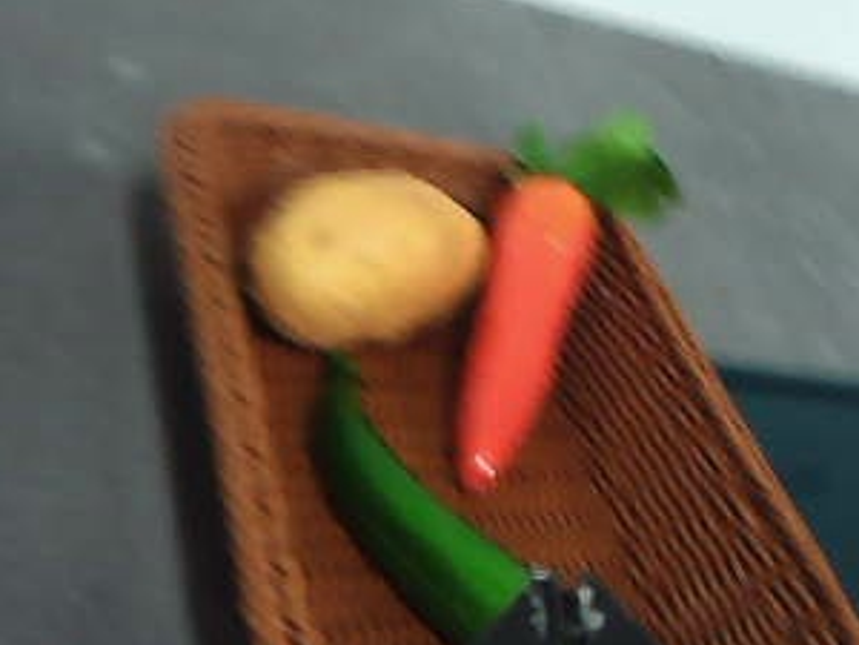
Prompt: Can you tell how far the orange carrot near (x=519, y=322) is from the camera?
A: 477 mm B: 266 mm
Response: A: 477 mm

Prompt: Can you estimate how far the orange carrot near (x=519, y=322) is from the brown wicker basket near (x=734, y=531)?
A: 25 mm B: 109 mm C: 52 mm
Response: B: 109 mm

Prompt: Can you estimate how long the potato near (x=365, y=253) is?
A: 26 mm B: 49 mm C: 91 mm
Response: C: 91 mm

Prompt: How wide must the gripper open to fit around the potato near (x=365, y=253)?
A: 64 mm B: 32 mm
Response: A: 64 mm

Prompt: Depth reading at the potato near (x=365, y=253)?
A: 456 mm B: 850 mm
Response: A: 456 mm

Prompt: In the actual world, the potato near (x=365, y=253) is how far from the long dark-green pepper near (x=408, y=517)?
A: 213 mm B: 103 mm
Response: B: 103 mm

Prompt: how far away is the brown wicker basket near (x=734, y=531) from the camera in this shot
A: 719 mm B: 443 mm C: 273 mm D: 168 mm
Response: B: 443 mm

